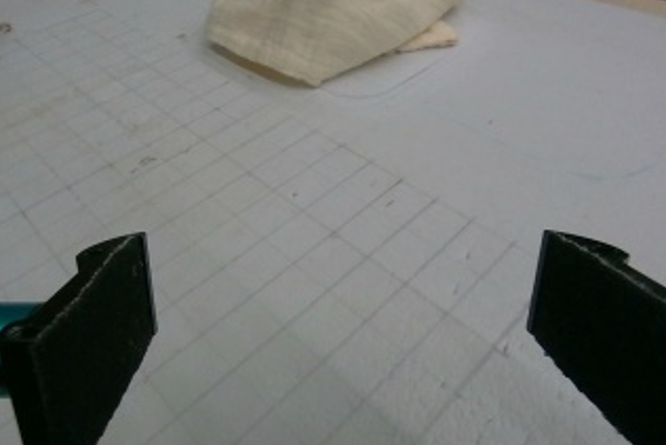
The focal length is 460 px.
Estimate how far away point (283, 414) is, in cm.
14.8
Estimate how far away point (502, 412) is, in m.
0.145
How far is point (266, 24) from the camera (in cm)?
28.2
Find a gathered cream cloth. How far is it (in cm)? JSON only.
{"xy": [310, 30], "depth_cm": 26.8}
